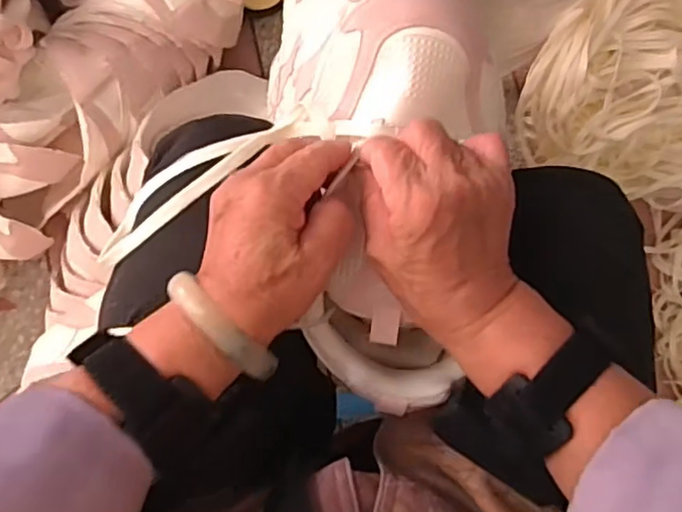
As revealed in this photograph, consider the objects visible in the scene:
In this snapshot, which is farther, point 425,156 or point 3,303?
point 3,303

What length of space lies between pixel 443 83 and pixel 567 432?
7.79 inches

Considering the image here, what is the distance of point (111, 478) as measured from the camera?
10.48 inches

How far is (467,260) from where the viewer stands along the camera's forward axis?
306 millimetres

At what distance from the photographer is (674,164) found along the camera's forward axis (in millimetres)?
673

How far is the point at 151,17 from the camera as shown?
67.5 centimetres

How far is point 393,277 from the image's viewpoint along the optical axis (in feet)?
1.041

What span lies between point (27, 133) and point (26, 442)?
1.614ft

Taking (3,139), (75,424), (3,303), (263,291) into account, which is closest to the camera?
(75,424)

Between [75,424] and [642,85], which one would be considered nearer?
[75,424]

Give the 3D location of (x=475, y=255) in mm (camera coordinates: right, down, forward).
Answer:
(66, -1, 308)

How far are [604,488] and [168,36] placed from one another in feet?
1.990

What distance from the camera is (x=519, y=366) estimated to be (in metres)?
0.296

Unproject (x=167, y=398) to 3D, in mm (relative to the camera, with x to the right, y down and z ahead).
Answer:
(-74, 61, 284)

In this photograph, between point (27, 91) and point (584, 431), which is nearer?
point (584, 431)

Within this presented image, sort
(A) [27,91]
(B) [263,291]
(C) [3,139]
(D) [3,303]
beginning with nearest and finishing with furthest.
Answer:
(B) [263,291]
(C) [3,139]
(A) [27,91]
(D) [3,303]

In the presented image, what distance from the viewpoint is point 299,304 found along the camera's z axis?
0.306 m

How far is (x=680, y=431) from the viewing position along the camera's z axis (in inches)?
10.69

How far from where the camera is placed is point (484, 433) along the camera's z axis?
1.088 feet

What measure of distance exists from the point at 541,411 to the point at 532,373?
0.056 feet

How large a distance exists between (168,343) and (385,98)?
7.17 inches

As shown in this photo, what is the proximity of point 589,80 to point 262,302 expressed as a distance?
18.41 inches

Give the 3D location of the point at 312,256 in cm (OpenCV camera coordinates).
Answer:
(-1.3, 0.0, 30.4)
